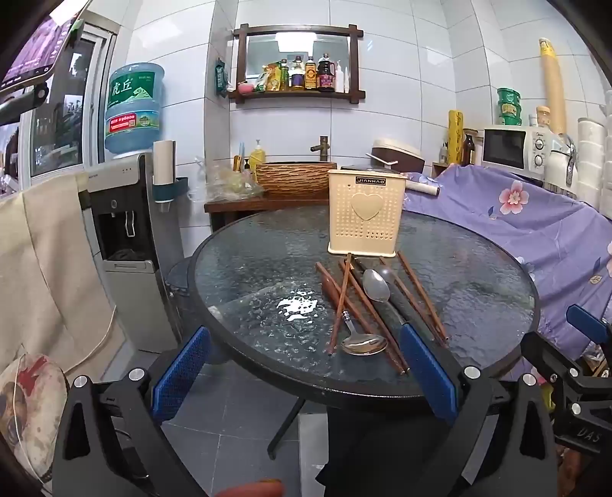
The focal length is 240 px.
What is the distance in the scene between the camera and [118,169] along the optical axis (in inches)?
23.66

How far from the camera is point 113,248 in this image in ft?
2.52

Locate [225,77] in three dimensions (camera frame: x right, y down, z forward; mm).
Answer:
(-385, -864, 833)

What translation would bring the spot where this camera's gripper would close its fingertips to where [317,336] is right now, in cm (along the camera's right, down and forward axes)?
(1.4, 5.3, 12.0)

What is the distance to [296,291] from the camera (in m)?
0.33

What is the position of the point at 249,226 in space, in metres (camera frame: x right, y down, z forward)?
(-0.150, -0.084, 0.617)

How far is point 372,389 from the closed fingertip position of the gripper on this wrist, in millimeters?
110

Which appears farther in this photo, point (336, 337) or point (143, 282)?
point (143, 282)

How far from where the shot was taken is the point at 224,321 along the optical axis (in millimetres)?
268

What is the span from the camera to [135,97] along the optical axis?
548 mm

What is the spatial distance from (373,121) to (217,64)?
932mm

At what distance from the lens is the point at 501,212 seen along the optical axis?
2.319 ft

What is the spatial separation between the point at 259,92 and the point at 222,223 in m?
0.75

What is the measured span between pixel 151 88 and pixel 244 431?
137.0cm

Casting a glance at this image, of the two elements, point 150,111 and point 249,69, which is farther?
point 249,69

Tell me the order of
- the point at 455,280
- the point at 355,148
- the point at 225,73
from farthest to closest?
the point at 355,148 → the point at 225,73 → the point at 455,280

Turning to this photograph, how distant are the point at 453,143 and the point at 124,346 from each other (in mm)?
2147

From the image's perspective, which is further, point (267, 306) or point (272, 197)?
point (272, 197)

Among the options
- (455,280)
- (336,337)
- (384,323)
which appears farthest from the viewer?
(455,280)

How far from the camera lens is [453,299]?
0.984 feet

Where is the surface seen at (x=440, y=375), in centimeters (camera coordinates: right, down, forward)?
(4.7, 4.2, 6.5)

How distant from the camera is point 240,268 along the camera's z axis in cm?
39.8

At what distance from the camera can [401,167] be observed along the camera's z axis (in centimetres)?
107.8

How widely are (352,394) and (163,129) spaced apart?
3.806 ft

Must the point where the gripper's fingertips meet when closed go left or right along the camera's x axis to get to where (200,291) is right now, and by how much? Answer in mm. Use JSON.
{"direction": "left", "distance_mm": 159}

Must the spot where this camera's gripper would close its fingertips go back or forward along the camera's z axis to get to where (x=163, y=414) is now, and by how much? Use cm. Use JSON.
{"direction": "back", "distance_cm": 7.4}

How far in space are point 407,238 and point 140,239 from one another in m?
0.91
